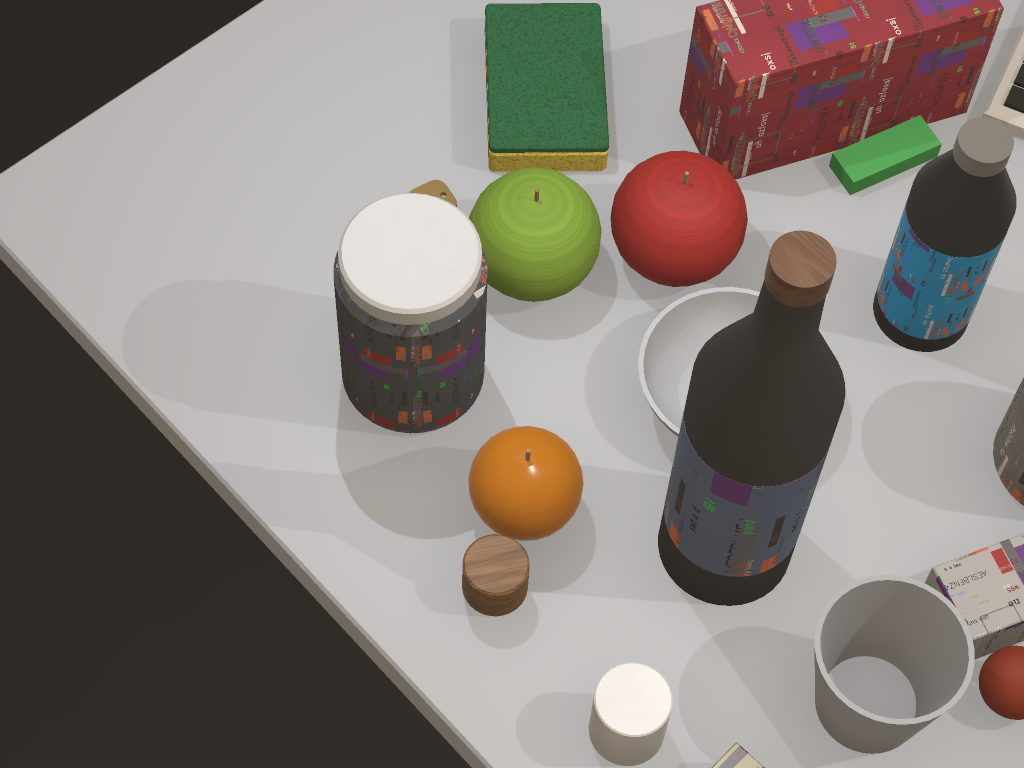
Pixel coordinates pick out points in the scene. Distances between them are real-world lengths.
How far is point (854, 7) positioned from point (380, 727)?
0.915 m

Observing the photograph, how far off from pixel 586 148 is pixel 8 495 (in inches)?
36.80

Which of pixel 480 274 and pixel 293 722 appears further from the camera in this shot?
pixel 293 722

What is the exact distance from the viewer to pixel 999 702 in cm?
113.1

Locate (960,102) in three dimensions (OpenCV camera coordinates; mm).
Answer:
(284, -178, 1340)

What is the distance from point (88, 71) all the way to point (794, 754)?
1.395 m

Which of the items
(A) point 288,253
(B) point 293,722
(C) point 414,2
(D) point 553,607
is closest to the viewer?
(D) point 553,607

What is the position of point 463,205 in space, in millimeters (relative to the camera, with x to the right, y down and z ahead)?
(-30, -110, 1309)

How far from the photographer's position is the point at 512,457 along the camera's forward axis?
115.9cm

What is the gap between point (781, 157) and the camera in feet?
4.329

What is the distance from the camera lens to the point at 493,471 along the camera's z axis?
3.802ft

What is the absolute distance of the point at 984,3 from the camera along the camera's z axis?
1263 mm

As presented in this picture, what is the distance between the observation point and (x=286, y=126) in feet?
4.377

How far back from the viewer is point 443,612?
3.859 ft

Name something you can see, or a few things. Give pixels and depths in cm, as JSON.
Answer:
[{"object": "bottle", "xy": [948, 240], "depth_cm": 116.4}, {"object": "jar", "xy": [411, 312], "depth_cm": 111.3}]

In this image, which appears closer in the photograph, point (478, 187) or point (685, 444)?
point (685, 444)

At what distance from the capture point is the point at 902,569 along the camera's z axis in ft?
3.926

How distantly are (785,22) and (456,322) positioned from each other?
28.9 centimetres
